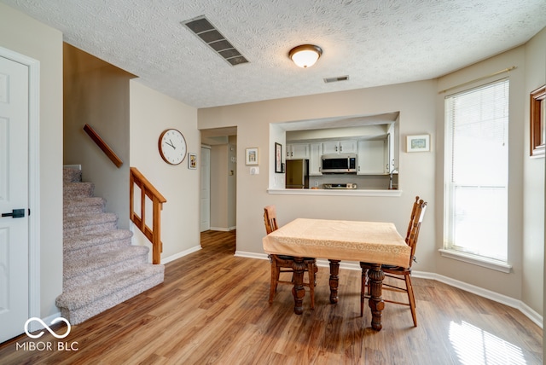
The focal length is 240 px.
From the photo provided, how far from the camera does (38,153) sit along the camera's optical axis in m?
1.95

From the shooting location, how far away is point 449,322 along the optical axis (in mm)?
2053

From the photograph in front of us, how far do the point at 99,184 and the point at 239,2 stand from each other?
9.89 feet

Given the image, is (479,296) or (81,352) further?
(479,296)

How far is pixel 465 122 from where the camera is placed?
9.02 feet

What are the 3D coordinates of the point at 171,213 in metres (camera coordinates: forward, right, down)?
(3.74, -1.59, 0.49)

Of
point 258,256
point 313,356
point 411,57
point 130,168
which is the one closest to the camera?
point 313,356

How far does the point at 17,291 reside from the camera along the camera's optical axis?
185 cm

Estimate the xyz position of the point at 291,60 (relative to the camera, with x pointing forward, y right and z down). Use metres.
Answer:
(2.51, 0.19, -1.30)

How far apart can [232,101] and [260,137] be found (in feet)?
2.46

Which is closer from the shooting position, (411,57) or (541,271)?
(541,271)

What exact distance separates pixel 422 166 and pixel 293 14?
2.44m

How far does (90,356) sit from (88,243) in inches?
54.9

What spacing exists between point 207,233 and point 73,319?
3.69 metres

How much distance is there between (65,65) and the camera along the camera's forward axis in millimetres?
3516

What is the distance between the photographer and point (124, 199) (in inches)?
124

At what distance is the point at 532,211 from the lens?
2.12m

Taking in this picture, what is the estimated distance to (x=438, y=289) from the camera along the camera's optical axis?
2.72 metres

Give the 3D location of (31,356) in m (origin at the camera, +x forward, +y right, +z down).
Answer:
(1.66, -1.69, 1.22)

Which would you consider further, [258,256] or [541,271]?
[258,256]

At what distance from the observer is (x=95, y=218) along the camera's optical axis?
2959 mm

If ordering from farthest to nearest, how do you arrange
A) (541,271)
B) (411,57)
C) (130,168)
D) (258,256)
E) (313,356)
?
(258,256)
(130,168)
(411,57)
(541,271)
(313,356)

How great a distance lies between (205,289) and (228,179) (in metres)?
3.50
